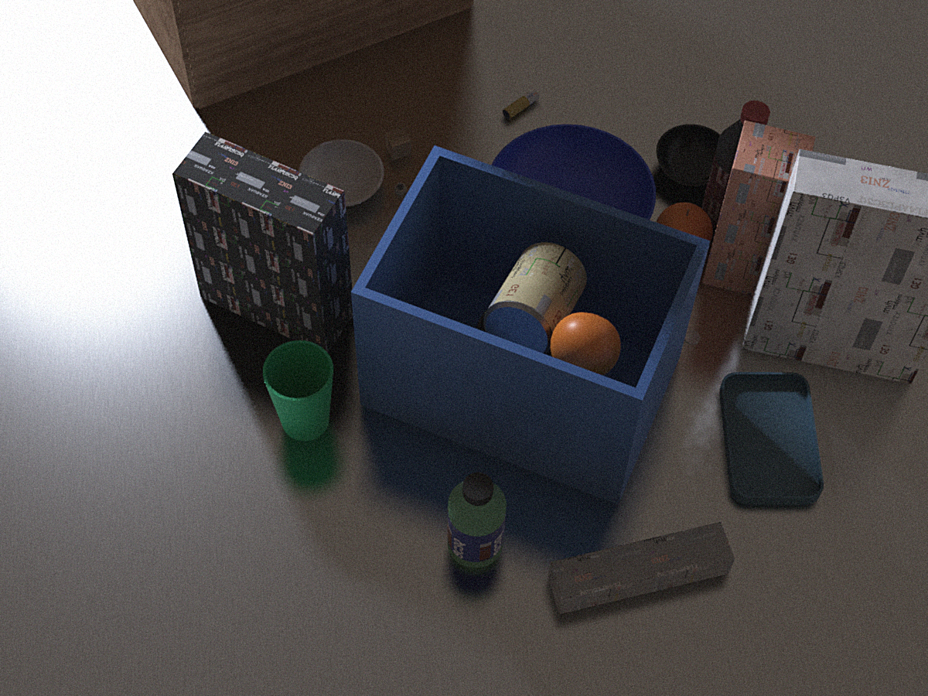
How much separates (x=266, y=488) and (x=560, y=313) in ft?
1.203

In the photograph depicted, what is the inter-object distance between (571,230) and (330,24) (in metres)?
0.492

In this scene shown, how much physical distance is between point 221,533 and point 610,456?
1.346 feet

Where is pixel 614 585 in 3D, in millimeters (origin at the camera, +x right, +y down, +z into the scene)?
(149, 236, 1512)

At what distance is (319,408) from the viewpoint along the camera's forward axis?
62.13 inches

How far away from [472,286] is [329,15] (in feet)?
1.308

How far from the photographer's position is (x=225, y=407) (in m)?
1.657

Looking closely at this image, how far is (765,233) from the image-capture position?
1.647 m

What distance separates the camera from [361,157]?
1829 mm

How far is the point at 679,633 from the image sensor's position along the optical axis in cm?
152.7

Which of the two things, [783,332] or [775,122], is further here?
[775,122]

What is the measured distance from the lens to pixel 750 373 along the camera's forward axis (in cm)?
167.3

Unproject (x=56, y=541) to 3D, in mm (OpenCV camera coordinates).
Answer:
(-421, 200, 1569)

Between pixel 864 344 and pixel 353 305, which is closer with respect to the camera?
pixel 353 305

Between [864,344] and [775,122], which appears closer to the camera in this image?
[864,344]

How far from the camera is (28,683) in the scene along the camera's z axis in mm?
1489

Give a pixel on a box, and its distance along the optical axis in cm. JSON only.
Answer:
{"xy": [640, 568], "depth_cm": 152.2}

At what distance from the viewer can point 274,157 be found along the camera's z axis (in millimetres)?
1842
